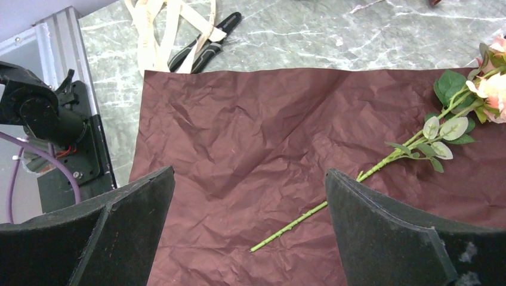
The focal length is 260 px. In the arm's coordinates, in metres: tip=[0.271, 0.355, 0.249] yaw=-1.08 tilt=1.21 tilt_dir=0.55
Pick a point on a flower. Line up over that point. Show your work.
Flower: at (490, 89)
Spot straight below the gripper: (279, 209)
Offset right in the picture ≈ 0.274 m
Offset up in the picture ≈ 0.138 m
Picture right, in the arm's axes = (cos(yaw), sin(yaw)) = (cos(-1.08), sin(-1.08)) = (0.471, -0.882)
Picture up, in the arm's axes = (-sin(yaw), cos(yaw)) = (0.882, 0.471)
Move = offset right · picture right + offset up · picture up = 0.274 · (0.471, -0.882) + 0.138 · (0.882, 0.471) = (0.251, -0.177) m
Target = tip + move = (0.271, 0.355) + (0.251, -0.177) = (0.522, 0.178) m
Distance to move = √(0.251² + (-0.177)²) = 0.307 m
Lined up before moving (within 0.02 m)? 0.307 ≥ 0.02, so no
